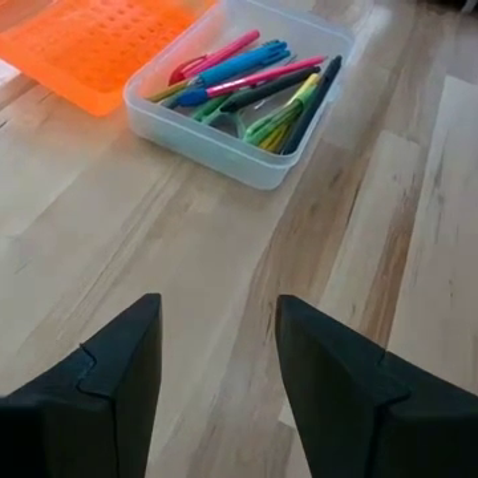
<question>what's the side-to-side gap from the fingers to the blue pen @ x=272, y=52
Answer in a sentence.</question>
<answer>The side offset from the fingertips to the blue pen @ x=272, y=52 works out to 69 millimetres to the right.</answer>
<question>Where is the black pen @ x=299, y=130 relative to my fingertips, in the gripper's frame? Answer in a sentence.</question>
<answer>Shift 73 millimetres to the right, 25 millimetres up and 233 millimetres forward.</answer>
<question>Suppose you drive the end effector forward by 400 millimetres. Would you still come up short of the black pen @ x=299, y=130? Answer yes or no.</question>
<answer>no</answer>
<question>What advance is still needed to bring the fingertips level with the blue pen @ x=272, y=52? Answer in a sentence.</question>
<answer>Looking down the gripper's axis, the fingertips are behind the blue pen @ x=272, y=52 by 337 millimetres.</answer>
